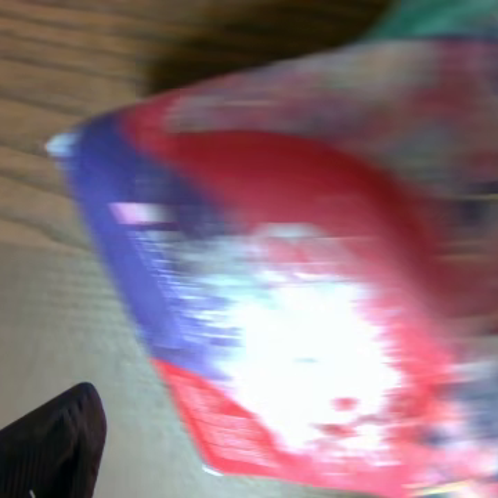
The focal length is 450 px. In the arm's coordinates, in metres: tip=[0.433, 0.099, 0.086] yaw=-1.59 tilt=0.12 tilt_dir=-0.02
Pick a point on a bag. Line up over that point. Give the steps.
Bag: at (340, 263)
Going straight down, the gripper lands at: (309, 265)
Gap right in the picture ≈ 0.006 m
Gap up in the picture ≈ 0.028 m
Picture right, in the arm's axes = (cos(yaw), sin(yaw)) = (cos(-1.59), sin(-1.59)) = (-0.019, -1.000)
Picture up, in the arm's axes = (-sin(yaw), cos(yaw)) = (1.000, -0.019)
Move = gap right × picture right + gap up × picture up = 0.006 × (-0.019, -1.000) + 0.028 × (1.000, -0.019) = (0.028, -0.007) m
New position = tip + move = (0.433, 0.099) + (0.028, -0.007) = (0.461, 0.092) m
Distance to move = √(0.028² + (-0.007)²) = 0.029 m
Lined up before the move (within 0.02 m)? 0.029 ≥ 0.02, so no
